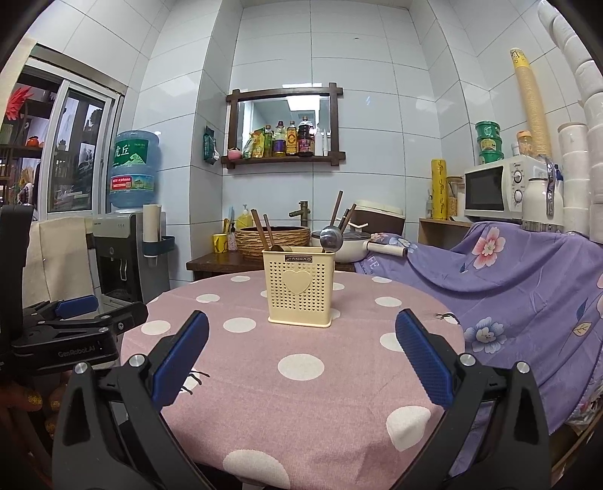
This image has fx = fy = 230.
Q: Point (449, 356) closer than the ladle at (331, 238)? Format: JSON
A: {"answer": true}
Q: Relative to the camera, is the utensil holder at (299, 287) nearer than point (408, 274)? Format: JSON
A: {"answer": true}
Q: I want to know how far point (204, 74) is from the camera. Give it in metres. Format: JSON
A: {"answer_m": 0.974}
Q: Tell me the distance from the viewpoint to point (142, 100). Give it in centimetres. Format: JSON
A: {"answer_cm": 99.8}
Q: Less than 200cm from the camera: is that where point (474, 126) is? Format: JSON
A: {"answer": true}
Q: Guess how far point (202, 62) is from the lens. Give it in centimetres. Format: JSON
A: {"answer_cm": 94.0}
